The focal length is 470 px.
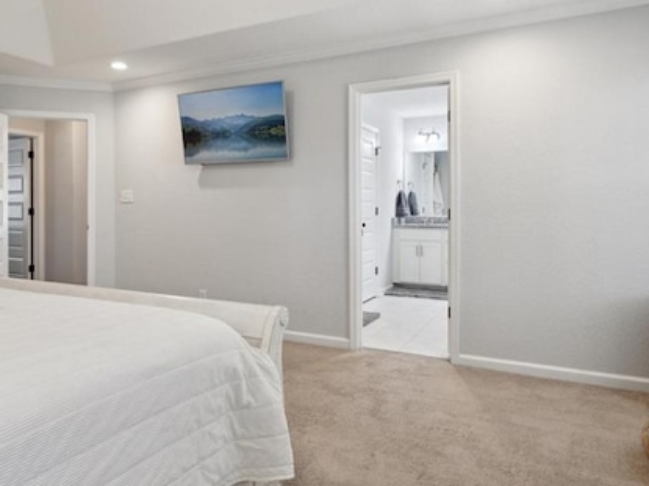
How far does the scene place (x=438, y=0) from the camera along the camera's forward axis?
2790mm

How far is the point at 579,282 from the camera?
9.91 feet

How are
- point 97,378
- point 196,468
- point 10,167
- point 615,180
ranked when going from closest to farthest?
1. point 97,378
2. point 196,468
3. point 615,180
4. point 10,167

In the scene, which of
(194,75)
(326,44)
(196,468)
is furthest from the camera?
(194,75)

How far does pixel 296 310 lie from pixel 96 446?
2.87 meters

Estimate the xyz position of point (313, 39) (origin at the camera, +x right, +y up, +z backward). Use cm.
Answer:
(-9, 153, -343)

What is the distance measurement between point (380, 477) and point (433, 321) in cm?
285

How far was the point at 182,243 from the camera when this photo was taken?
14.3 ft

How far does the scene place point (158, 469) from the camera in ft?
4.01

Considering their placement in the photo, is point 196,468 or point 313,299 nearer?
point 196,468

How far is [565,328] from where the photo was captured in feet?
10.1

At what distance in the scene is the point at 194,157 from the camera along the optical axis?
13.7ft

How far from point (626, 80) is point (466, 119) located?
3.06 feet

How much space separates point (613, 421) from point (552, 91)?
1952 millimetres

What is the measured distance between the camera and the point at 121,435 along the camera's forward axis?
113 centimetres

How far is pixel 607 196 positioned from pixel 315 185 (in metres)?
2.02

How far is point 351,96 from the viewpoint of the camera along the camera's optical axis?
3.58 metres

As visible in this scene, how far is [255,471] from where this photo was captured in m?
1.58

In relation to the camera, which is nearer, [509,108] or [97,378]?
[97,378]

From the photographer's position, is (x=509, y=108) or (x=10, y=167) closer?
(x=509, y=108)

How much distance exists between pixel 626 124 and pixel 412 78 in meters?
1.38

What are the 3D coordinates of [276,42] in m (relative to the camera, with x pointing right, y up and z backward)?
(-0.37, 1.54, -3.48)

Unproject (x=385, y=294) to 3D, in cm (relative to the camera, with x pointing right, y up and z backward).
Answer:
(78, -66, -614)
